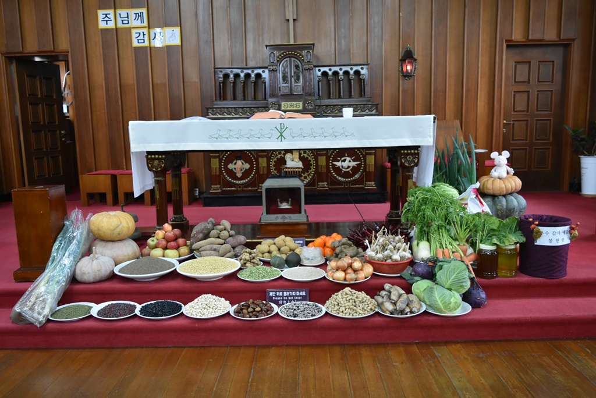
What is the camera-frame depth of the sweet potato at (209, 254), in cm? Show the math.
Edge pixels: (197, 254), (219, 253)
True span parallel to the image plane ≈ 15.7 cm
Apparent span = √((219 - 197)² + (254 - 253)²) = 22 px
Focal length ≈ 450 px
Distance = focal length × true span / apparent span = 450 × 15.7 / 22 = 321.1 cm
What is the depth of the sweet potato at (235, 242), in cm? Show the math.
Edge pixels: (225, 243), (245, 237)
True span parallel to the image plane ≈ 15.5 cm
Apparent span = √((245 - 225)² + (243 - 237)²) = 21 px
Distance = focal length × true span / apparent span = 450 × 15.5 / 21 = 332.1 cm
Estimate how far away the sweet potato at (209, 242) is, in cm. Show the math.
Edge pixels: (191, 247), (224, 240)
True span parallel to the image plane ≈ 23.8 cm
Apparent span = √((224 - 191)² + (247 - 240)²) = 34 px
Distance = focal length × true span / apparent span = 450 × 23.8 / 34 = 315.0 cm
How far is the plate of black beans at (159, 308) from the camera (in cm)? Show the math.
Edge pixels: (136, 310), (182, 310)
True span parallel to the image plane ≈ 25.4 cm
Apparent span = 182 - 136 = 46 px
Distance = focal length × true span / apparent span = 450 × 25.4 / 46 = 248.5 cm
